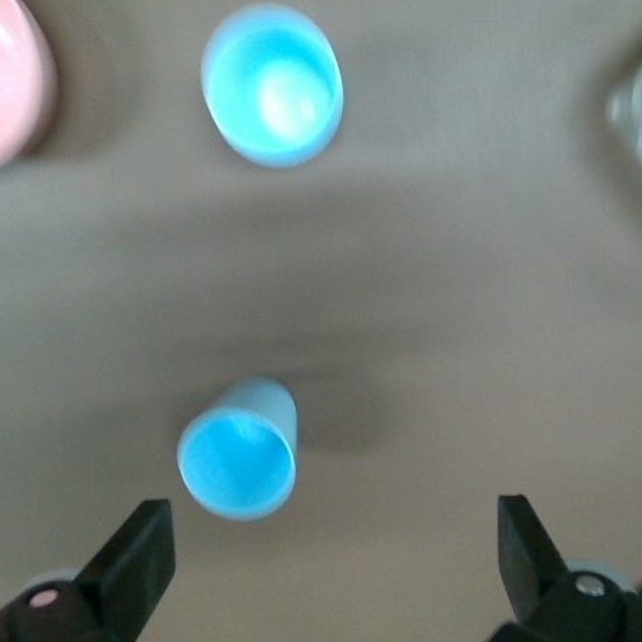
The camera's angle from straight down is 18°.
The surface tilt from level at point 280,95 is 1°.
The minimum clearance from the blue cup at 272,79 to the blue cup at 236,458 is 0.158 m.
